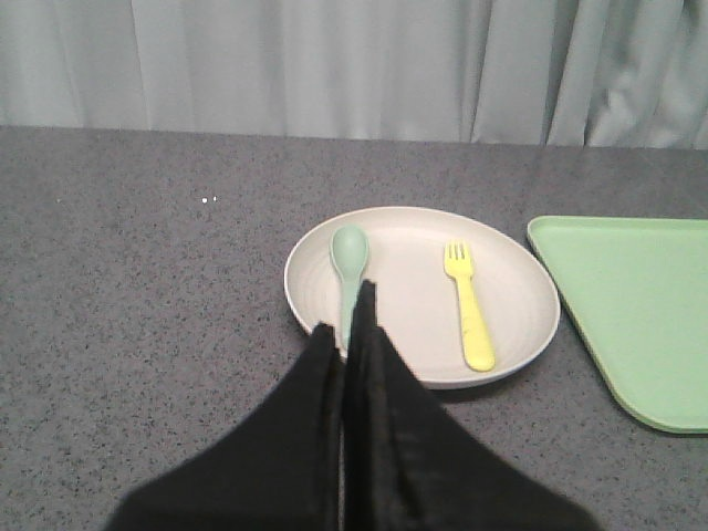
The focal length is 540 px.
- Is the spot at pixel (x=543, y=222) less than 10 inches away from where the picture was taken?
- No
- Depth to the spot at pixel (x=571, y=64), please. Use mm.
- ~716 millimetres
